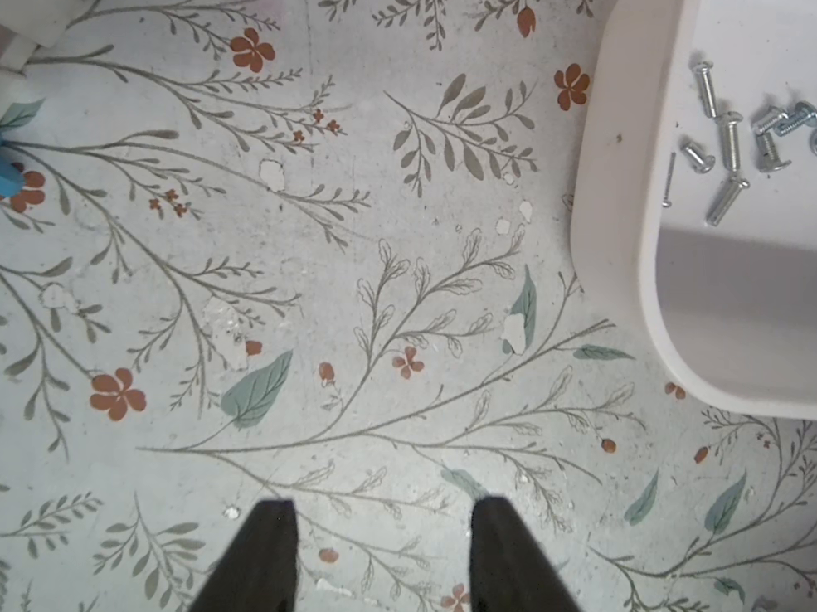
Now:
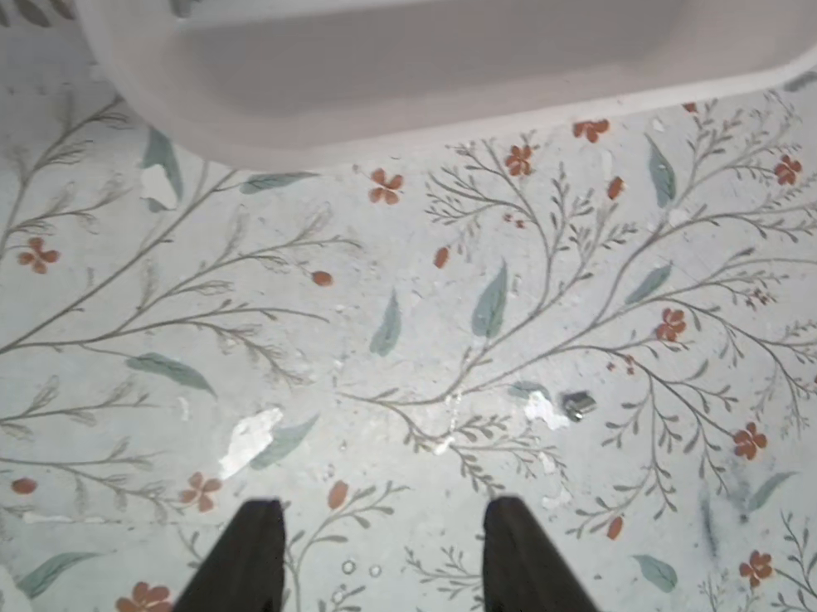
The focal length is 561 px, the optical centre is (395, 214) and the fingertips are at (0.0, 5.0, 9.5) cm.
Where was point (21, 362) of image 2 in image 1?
[364, 448]
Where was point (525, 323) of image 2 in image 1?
[745, 529]
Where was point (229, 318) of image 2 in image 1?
[529, 457]
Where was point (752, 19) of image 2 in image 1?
out of view
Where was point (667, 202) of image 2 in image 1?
out of view
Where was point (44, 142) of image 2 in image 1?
[445, 271]
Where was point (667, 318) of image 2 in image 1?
out of view
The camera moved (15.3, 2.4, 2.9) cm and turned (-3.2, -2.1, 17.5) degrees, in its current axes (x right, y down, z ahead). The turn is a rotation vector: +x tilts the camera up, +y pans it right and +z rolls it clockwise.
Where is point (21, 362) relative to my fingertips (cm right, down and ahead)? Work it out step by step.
Same point in image 1: (364, 448)
Lens distortion: small
Without the rotation = (364, 448) rotated by (3.2, 2.1, -17.5) degrees = (450, 408)
Disparity in x = 450 - 21 = 429 px
Pixels from centre = 450 - 395 = 55 px
Depth = (focal length × move right - pixels from centre × move ahead) / disparity = (561 × 15.3 - 55 × 2.9) / 429 = (8583.3 - 159.5) / 429 = 8423.8 / 429 = 19.6 cm
Right of the camera ≈ -13.0 cm
Down from the camera ≈ 4.9 cm
From the fingertips = (right, down, depth) - fingertips = (-13.0, 4.9, 19.6) - (0.0, 5.0, 9.5) = (-13.0, -0.1, 10.1) cm
Would the fingertips close on that exact spot? no
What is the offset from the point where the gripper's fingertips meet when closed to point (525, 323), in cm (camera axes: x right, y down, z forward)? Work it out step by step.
Same point in image 1: (745, 529)
Lens distortion: small
Without the rotation = (745, 529) rotated by (3.2, 2.1, -17.5) degrees = (840, 376)
Disparity in x = 840 - 525 = 315 px
Pixels from centre = 840 - 395 = 445 px
Depth = (focal length × move right - pixels from centre × move ahead) / disparity = (561 × 15.3 - 445 × 2.9) / 315 = (8583.3 - 1290.5) / 315 = 7292.8 / 315 = 23.2 cm
Right of the camera ≈ 5.4 cm
Down from the camera ≈ 4.2 cm
From the fingertips = (right, down, depth) - fingertips = (5.4, 4.2, 23.2) - (0.0, 5.0, 9.5) = (5.4, -0.8, 13.7) cm
Would the fingertips close on that exact spot? no
